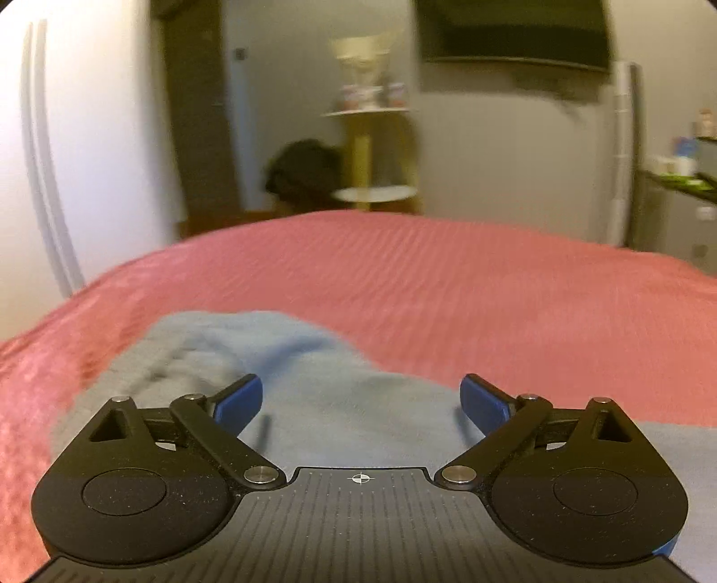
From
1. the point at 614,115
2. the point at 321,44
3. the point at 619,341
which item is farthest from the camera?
the point at 321,44

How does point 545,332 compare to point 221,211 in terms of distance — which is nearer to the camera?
point 545,332

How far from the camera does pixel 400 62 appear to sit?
159.7 centimetres

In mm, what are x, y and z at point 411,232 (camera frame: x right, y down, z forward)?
(66, -94, 452)

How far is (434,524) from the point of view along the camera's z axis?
5.1 centimetres

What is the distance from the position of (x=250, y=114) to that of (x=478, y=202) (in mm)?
1822

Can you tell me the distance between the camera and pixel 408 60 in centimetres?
157.3

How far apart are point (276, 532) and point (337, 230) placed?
18.00 inches

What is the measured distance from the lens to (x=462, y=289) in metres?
0.309

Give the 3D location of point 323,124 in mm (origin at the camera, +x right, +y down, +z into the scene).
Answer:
(-253, -1161, 2012)

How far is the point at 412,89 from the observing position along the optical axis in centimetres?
165.5

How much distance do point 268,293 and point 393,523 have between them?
30.0cm

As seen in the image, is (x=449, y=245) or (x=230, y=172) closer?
(x=449, y=245)

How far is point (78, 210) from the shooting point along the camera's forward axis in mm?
1102

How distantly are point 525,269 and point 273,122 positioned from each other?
2395 mm

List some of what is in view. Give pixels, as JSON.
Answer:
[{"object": "bunched waistband", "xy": [188, 359]}]

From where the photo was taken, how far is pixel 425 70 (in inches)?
61.49

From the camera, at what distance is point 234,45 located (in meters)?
2.020
